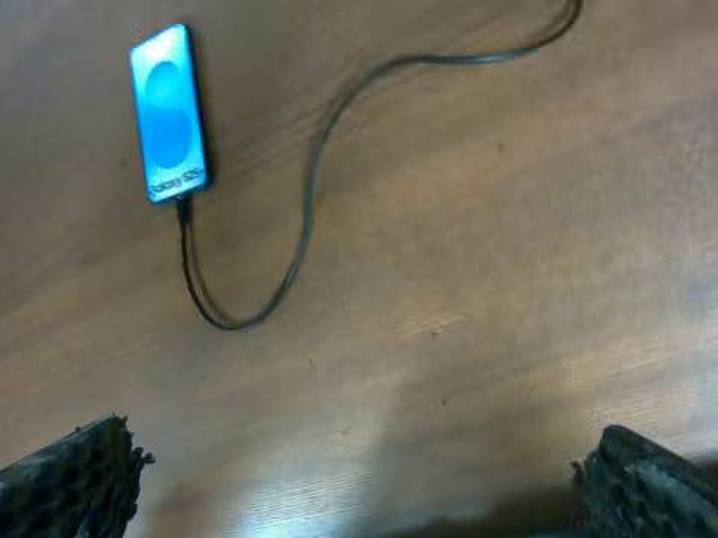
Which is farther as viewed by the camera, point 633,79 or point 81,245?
point 81,245

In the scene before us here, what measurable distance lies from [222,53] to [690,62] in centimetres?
36.2

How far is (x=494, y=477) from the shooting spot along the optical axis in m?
0.33

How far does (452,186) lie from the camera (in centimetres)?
34.3

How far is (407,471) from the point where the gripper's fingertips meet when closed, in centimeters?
28.2

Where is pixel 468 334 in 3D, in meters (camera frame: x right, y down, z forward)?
(0.076, 0.045, 0.335)

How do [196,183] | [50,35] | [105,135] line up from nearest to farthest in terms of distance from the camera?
[196,183] → [105,135] → [50,35]

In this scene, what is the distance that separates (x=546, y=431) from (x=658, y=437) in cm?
6.4

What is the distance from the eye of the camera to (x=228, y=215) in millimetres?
427

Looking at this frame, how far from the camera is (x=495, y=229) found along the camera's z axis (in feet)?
1.08

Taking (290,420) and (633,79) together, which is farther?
(290,420)

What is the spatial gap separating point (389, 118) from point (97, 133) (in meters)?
0.33

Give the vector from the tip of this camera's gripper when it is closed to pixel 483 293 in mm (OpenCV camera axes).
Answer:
(84, -18, 237)

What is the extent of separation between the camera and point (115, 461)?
90 mm

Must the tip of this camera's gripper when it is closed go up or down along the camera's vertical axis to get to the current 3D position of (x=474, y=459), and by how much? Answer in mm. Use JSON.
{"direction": "down", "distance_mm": 96}

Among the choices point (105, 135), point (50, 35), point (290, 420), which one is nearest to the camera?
point (290, 420)

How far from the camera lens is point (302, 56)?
0.40 meters

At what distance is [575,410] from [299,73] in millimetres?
326

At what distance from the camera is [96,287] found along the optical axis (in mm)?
497

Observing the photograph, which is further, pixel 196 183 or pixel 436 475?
pixel 196 183

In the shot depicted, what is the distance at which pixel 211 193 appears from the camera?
43.6 cm

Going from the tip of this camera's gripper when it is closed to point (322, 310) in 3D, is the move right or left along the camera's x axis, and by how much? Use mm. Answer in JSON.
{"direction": "left", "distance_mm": 30}

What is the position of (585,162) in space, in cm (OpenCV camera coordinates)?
(14.5, -6.8, 30.6)

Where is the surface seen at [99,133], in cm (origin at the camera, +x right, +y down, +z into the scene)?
(-26.7, -14.0, 50.1)

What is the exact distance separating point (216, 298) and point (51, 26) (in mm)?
385

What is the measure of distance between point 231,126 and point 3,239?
34.4cm

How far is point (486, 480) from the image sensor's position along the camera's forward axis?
327 mm
